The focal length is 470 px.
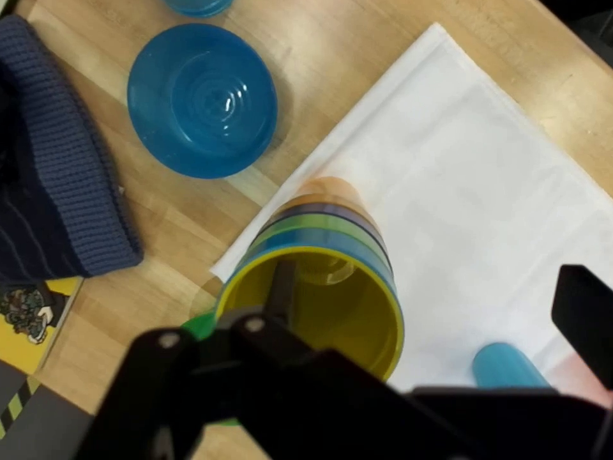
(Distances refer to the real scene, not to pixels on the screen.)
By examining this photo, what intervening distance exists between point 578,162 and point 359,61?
21.9 cm

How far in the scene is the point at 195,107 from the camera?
430 millimetres

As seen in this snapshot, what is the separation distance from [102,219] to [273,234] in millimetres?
248

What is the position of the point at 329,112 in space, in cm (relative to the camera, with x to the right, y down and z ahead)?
(2.1, -10.5, 41.7)

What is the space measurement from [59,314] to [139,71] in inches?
10.43

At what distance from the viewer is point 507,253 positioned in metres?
0.43

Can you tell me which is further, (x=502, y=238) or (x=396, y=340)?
(x=502, y=238)

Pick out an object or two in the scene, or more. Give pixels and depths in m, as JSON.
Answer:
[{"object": "white cloth", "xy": [477, 179], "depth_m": 0.419}]

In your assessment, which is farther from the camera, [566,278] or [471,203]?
[471,203]

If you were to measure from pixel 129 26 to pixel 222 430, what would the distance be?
16.35 inches

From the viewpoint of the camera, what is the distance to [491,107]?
0.40 m

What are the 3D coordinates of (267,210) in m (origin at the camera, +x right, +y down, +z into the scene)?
(-0.036, -0.018, 0.446)

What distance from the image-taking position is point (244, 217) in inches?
18.03

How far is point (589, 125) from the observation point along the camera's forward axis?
1.307 ft

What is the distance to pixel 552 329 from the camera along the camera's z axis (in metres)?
0.45

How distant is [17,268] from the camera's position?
0.46m

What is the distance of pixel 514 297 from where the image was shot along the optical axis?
445 mm
